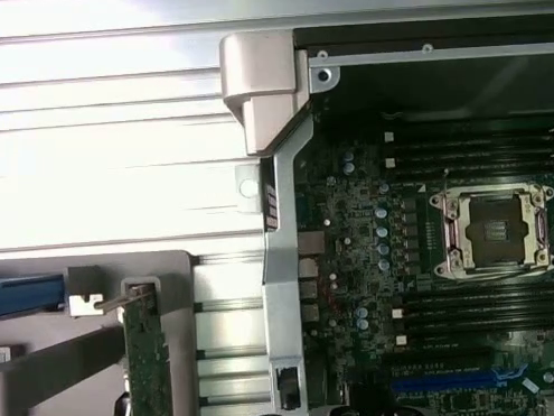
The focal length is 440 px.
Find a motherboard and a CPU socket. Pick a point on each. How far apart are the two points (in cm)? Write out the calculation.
Motherboard: pixel (482, 265), depth ≈ 35.2 cm
CPU socket: pixel (495, 229), depth ≈ 35.2 cm
Gap across the image ≈ 3.0 cm
Depth gap = 35.2 - 35.2 = 0.0 cm
Straight-line distance = sqrt(gap across the image^2 + depth gap^2) = sqrt(3.0^2 + 0.0^2) = 3.0 cm
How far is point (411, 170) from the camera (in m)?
0.353
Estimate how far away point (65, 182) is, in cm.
37.3
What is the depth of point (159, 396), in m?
0.326
